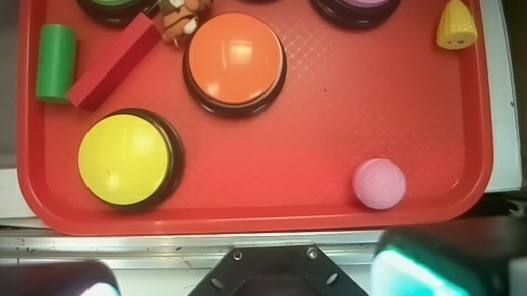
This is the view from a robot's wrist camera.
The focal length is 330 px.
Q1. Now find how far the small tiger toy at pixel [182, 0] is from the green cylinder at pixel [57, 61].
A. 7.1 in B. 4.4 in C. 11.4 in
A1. B

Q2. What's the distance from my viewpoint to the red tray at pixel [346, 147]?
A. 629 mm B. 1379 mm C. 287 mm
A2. C

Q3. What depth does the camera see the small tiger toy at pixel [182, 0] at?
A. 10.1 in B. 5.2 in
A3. A

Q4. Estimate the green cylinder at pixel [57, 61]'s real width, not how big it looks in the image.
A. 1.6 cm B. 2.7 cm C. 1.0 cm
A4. B

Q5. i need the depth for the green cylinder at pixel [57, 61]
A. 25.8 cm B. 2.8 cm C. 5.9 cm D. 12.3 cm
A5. A

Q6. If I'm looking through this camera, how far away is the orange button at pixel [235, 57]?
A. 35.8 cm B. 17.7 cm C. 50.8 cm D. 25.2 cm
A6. D

